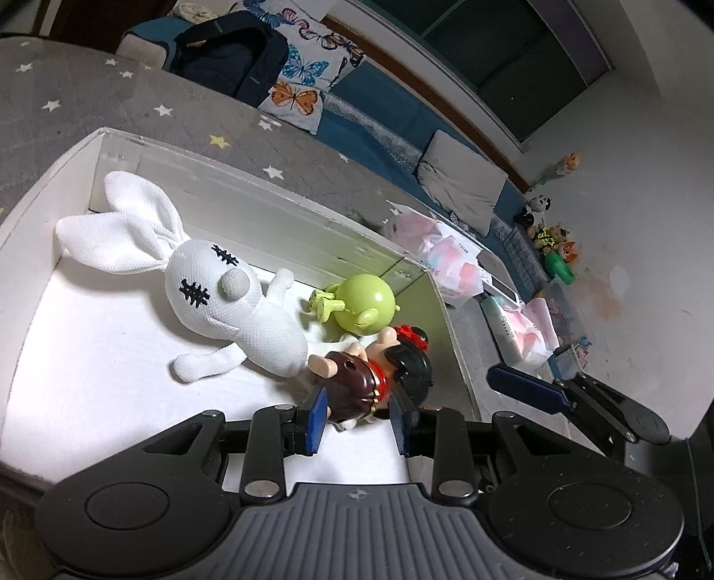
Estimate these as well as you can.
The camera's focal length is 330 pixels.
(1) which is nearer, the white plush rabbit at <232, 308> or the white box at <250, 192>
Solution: The white plush rabbit
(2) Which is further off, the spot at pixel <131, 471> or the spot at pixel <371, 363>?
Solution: The spot at pixel <371, 363>
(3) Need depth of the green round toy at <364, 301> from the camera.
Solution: 0.248 meters
